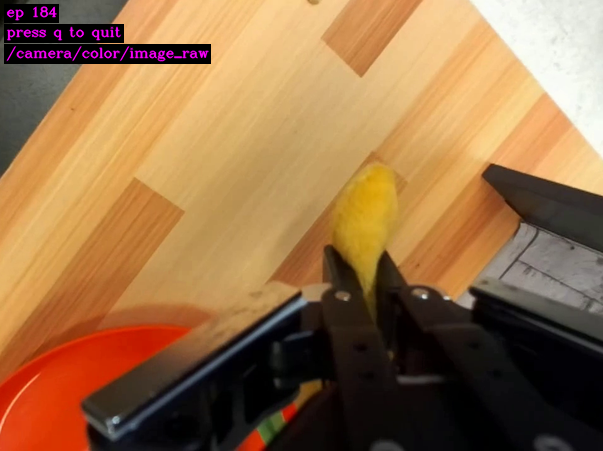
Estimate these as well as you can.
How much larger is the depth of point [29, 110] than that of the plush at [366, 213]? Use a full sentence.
Point [29, 110] is more remote from the camera than the plush at [366, 213] by 56.1 cm.
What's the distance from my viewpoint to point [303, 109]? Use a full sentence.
Along the camera's viewing axis, point [303, 109] is 23.1 cm out.
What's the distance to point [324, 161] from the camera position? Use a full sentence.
From where the picture was taken, point [324, 161] is about 24.2 cm away.
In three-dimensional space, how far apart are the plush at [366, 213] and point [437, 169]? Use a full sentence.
A string stretched from the plush at [366, 213] to point [437, 169] would measure 11.8 cm.
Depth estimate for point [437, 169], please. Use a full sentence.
The camera depth at point [437, 169] is 26.1 cm.
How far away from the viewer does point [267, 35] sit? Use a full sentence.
The distance between the camera and point [267, 35] comes out to 21.6 cm.
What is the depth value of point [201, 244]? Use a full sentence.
In this image, the depth of point [201, 244] is roughly 23.8 cm.
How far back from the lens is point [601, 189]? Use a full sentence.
From the look of it, point [601, 189] is 29.5 cm from the camera.
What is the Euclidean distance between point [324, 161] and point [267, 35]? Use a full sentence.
distance from point [324, 161] to point [267, 35] is roughly 6.7 cm
